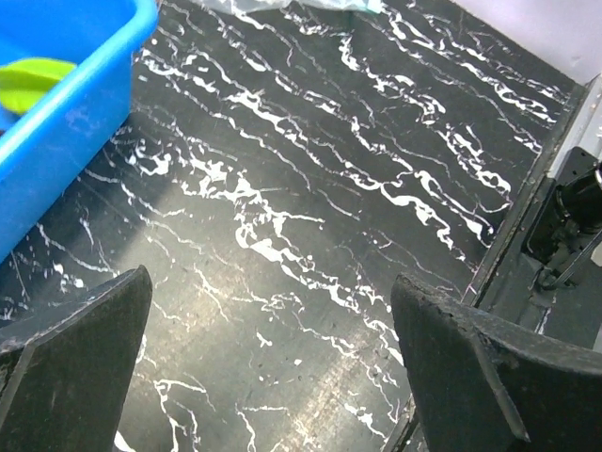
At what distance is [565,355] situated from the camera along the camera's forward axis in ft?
0.255

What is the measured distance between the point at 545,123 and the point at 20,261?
638mm

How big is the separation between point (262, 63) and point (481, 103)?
0.965 feet

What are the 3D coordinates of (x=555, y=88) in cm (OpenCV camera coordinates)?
(36.7, -19.8, 60.9)

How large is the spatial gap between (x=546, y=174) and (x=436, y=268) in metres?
0.218

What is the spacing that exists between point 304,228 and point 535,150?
0.341 meters

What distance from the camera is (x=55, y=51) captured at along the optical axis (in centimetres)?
38.7

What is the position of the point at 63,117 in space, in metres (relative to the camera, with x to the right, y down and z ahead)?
(-0.159, -0.073, 0.262)

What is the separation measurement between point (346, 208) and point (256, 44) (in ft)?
0.791

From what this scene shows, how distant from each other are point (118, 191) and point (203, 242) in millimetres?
95

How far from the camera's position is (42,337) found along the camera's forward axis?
0.265 feet

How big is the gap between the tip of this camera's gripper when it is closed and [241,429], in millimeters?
219

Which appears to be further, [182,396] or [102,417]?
[182,396]

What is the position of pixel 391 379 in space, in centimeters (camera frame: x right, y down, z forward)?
(8.0, 13.5, 36.2)

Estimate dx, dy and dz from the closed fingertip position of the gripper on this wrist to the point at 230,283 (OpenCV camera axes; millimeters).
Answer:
(-51, 32, 214)

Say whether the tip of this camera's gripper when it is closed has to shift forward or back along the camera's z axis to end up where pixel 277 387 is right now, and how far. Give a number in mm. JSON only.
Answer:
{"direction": "forward", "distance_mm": 186}

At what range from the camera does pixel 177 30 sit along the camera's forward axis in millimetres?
480

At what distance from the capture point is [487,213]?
0.473 m

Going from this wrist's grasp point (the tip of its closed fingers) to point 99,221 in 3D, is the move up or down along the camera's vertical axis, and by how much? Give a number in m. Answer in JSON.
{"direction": "up", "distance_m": 0.024}

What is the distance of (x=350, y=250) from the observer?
407 mm

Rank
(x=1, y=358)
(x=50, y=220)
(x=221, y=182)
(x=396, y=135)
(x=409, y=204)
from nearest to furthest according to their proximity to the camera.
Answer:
(x=1, y=358), (x=50, y=220), (x=221, y=182), (x=409, y=204), (x=396, y=135)

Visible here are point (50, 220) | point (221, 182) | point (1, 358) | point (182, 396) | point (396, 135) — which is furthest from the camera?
point (396, 135)

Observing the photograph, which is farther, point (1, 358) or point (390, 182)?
point (390, 182)

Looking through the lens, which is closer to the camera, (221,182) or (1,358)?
(1,358)

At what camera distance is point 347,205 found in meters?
0.430

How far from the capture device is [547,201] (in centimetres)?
49.0

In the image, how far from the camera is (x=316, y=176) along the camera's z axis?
1.433ft
